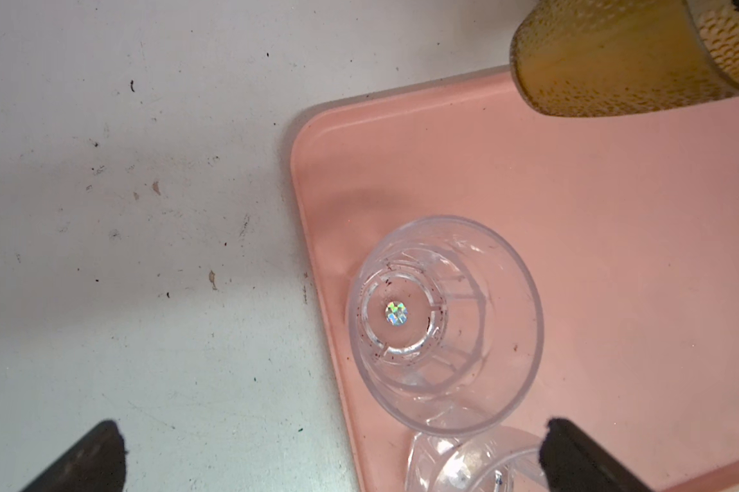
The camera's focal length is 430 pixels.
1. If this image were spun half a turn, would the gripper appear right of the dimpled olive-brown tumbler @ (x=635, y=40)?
yes
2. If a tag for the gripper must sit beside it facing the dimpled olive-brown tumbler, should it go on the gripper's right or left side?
right
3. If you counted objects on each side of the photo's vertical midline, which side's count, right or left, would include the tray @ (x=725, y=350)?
right
